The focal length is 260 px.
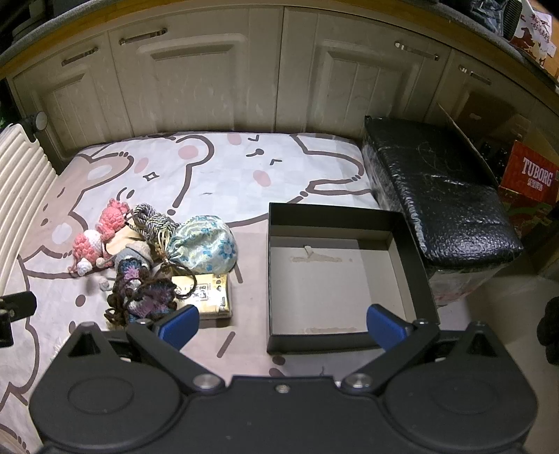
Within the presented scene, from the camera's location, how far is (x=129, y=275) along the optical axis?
0.869 ft

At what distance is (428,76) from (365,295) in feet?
1.58

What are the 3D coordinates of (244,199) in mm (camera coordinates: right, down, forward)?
(-69, -73, 431)

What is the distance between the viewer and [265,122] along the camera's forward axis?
538 millimetres

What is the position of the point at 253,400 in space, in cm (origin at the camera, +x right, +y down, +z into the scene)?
(-0.7, 3.5, 5.0)

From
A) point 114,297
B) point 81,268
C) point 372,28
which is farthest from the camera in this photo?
point 372,28

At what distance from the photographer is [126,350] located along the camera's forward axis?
7.5cm

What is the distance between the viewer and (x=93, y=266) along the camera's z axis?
32.2 cm

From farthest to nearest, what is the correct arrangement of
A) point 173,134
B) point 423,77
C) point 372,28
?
point 173,134 → point 423,77 → point 372,28

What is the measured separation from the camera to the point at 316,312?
1.076 ft

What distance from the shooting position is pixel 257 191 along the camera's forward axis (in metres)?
0.45

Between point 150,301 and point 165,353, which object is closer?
point 165,353

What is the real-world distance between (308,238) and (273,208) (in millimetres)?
80

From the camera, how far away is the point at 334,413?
0.150 ft

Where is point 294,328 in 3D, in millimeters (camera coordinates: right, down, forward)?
(11, 107, 314)

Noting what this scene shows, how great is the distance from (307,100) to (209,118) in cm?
22.0

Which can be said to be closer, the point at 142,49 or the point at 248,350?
the point at 248,350

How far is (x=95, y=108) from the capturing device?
1.431 ft

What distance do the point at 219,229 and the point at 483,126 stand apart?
68.1cm

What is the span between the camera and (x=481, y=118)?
0.47 metres

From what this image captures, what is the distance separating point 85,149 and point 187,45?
391mm

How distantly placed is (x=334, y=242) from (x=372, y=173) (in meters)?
0.18

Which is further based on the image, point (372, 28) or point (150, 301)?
point (372, 28)
